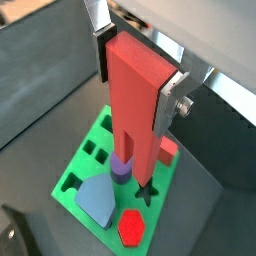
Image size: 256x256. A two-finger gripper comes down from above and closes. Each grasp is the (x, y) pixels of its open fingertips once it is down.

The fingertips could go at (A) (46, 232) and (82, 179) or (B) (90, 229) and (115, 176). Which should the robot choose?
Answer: B

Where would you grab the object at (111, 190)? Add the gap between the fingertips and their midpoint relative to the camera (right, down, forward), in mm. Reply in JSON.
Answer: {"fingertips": [[75, 218], [119, 185]], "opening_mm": 88, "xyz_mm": [-49, 100, 285]}

